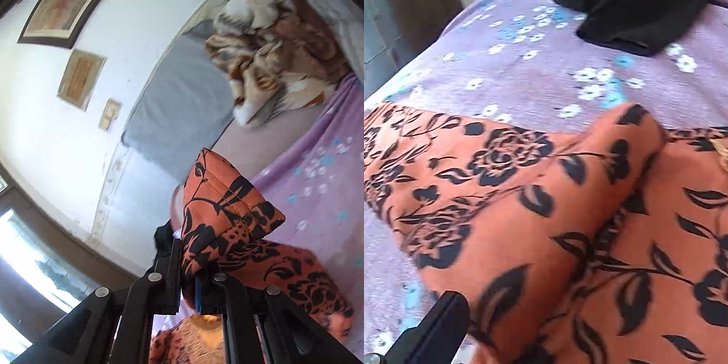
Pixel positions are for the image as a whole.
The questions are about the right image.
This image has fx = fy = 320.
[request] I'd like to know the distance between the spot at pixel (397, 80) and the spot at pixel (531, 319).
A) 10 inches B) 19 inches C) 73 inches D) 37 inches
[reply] B)
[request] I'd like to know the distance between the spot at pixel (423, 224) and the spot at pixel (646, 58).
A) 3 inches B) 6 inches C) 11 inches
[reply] C)
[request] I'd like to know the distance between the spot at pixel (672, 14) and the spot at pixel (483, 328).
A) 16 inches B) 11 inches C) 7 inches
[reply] A)
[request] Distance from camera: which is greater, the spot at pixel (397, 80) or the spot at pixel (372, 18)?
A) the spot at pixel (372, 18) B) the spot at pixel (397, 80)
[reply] A)
